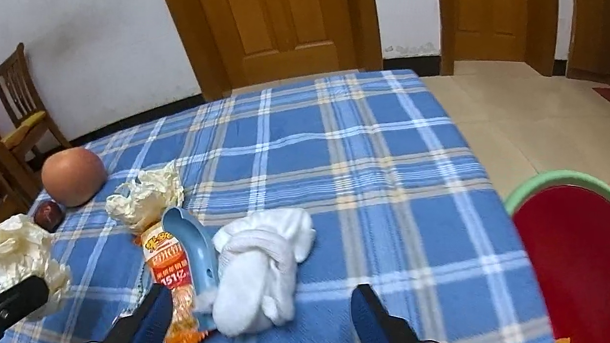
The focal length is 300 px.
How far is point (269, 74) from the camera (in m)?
1.665
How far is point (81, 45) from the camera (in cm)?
126.6
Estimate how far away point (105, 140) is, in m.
0.418
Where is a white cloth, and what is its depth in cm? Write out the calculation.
Location: (261, 248)
Endpoints: (218, 260), (295, 280)
Size in the image = √((295 - 218)² + (280 - 260)²) = 80 px
Actual size ≈ 4.2 cm
Distance from the camera = focal length × actual size / size in the image = 300 × 4.2 / 80 = 15.8 cm
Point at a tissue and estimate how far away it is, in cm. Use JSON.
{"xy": [139, 202], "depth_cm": 20.3}
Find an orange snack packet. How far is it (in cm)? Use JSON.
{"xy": [163, 253], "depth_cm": 19.3}
